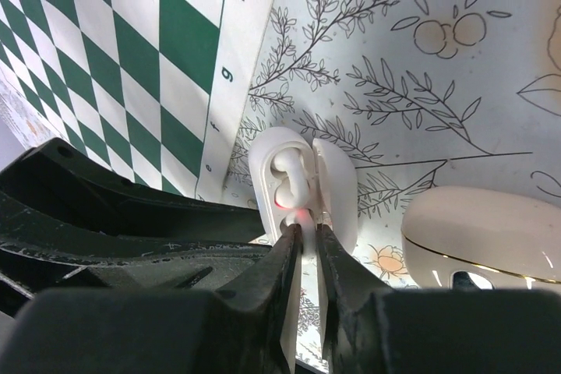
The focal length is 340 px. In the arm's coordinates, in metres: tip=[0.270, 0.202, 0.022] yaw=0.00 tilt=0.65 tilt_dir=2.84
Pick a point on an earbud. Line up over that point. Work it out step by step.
Earbud: pixel (292, 192)
Going straight down, the gripper lands at: (332, 208)
Error right in the image ≈ -0.008 m
Error up in the image ≈ 0.019 m
Image right, in the arm's axes = (cos(yaw), sin(yaw)) = (cos(0.00), sin(0.00)) = (1.000, 0.000)
Image up, in the arm's axes = (-sin(yaw), cos(yaw)) = (0.000, 1.000)
Move = error right · image right + error up · image up = -0.008 · (1.000, 0.000) + 0.019 · (0.000, 1.000) = (-0.008, 0.019) m
New position = tip + move = (0.270, 0.202) + (-0.008, 0.019) = (0.262, 0.221) m
Length of the move = √((-0.008)² + 0.019²) = 0.021 m
Lined up before the move (within 0.02 m)? 0.021 ≥ 0.02, so no
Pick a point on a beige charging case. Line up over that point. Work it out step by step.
Beige charging case: pixel (494, 235)
Going straight down, the gripper lands at: (332, 208)
Error right in the image ≈ 0.065 m
Error up in the image ≈ 0.040 m (as if seen from straight overhead; perspective puts the point's pixel below the landing spot)
Image right, in the arm's axes = (cos(yaw), sin(yaw)) = (cos(0.00), sin(0.00)) = (1.000, 0.000)
Image up, in the arm's axes = (-sin(yaw), cos(yaw)) = (0.000, 1.000)
Move = error right · image right + error up · image up = 0.065 · (1.000, 0.000) + 0.040 · (0.000, 1.000) = (0.065, 0.040) m
New position = tip + move = (0.270, 0.202) + (0.065, 0.040) = (0.335, 0.242) m
Length of the move = √(0.065² + 0.040²) = 0.076 m
Lined up before the move (within 0.02 m)? 0.076 ≥ 0.02, so no
